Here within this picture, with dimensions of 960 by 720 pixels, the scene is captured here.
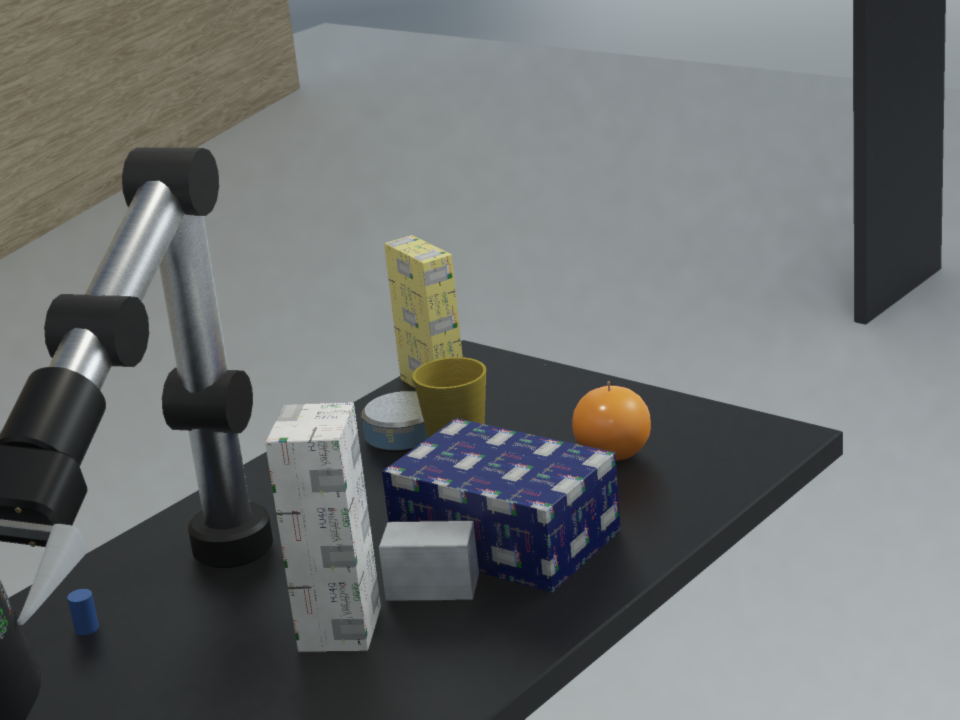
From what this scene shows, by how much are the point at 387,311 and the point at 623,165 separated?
4.260 feet

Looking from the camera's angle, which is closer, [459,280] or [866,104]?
[866,104]

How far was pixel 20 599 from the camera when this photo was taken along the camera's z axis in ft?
5.406

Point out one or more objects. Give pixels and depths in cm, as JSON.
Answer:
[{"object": "box", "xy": [511, 498], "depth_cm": 156.4}]

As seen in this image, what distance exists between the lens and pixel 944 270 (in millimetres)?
4600

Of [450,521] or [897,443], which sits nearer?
[450,521]

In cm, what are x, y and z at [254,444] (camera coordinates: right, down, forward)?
(-51.9, 19.5, 402.3)

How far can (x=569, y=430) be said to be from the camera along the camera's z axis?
1.868m

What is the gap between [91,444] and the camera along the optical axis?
4.103 m

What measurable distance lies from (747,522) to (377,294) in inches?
125.67

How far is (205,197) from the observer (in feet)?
5.057

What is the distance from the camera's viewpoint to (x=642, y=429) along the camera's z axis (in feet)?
5.786

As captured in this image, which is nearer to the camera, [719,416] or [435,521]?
[435,521]

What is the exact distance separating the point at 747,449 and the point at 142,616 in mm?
630

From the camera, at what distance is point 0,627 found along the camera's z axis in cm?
123.4

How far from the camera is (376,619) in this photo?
5.100 ft

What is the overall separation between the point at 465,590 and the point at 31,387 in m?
0.433

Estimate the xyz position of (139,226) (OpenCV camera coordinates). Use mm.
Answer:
(-291, -114, 1492)
